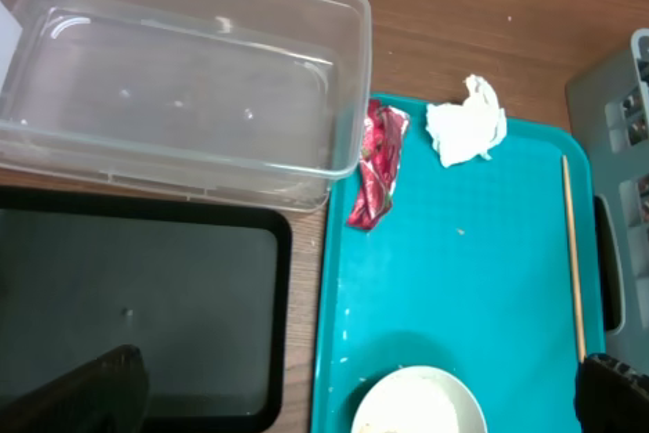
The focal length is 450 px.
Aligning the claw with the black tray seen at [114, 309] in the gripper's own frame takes 21.2cm left and 17.0cm down.
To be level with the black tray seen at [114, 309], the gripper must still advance 23.4cm.
